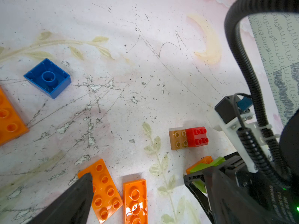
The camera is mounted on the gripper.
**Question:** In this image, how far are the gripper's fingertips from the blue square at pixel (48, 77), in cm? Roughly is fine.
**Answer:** approximately 17cm

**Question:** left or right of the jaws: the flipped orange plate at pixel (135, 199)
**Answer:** left

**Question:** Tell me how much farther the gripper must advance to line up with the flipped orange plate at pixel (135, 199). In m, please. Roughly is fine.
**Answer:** approximately 0.04m

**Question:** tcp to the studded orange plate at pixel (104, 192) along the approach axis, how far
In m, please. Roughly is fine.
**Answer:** approximately 0.03m

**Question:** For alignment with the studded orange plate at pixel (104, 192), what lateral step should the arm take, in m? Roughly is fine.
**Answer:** left by 0.06m

